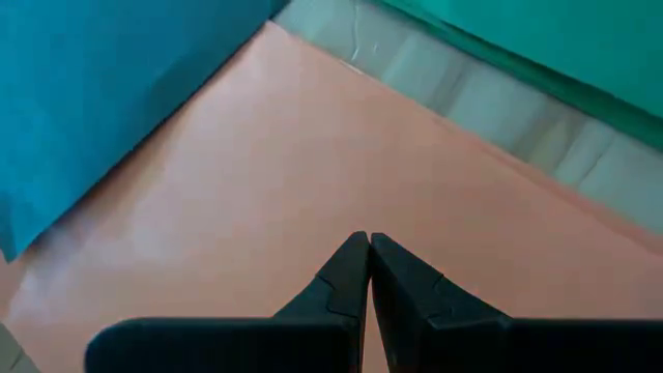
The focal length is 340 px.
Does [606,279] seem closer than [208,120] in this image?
Yes

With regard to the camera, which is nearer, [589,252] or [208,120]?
[589,252]

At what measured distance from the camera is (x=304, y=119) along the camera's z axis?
174mm

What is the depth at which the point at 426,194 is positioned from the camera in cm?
15.5

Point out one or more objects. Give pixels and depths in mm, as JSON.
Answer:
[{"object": "orange sheet", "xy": [310, 177], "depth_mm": 168}]

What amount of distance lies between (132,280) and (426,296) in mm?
177

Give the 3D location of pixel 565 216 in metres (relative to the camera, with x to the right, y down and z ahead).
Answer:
(0.098, 0.012, 0.142)

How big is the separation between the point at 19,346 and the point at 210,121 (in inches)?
6.77

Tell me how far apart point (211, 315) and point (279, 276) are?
4.2 cm

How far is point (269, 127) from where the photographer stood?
17.7cm

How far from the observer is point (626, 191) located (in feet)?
0.453

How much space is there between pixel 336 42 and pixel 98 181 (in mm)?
159

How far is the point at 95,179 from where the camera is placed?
0.193 metres

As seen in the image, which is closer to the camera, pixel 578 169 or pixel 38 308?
pixel 578 169

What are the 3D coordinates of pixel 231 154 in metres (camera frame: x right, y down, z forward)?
(-0.055, -0.018, 0.180)

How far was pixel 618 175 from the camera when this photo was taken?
139 mm

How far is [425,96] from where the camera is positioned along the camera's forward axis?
162 millimetres

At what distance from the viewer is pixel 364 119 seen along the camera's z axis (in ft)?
0.547
